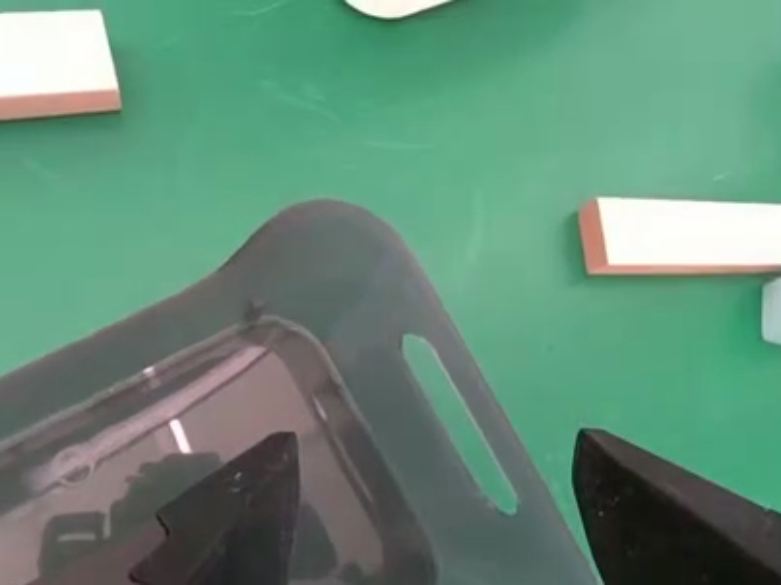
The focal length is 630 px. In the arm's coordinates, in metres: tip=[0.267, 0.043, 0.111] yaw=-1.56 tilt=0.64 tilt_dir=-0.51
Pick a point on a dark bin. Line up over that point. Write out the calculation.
Dark bin: pixel (336, 415)
Spot straight below the gripper: (291, 473)
Offset right in the picture ≈ 0.015 m
Offset up in the picture ≈ 0.021 m
Picture right, in the arm's axes = (cos(yaw), sin(yaw)) = (cos(-1.56), sin(-1.56)) = (0.011, -1.000)
Picture up, in the arm's axes = (-sin(yaw), cos(yaw)) = (1.000, 0.011)
Move = offset right * picture right + offset up * picture up = 0.015 * (0.011, -1.000) + 0.021 * (1.000, 0.011) = (0.021, -0.015) m
Target = tip + move = (0.267, 0.043) + (0.021, -0.015) = (0.288, 0.028) m
Distance to move = sqrt(0.021^2 + (-0.015)^2) = 0.026 m
Lined up before moving (within 0.02 m)? 0.026 >= 0.02, so no
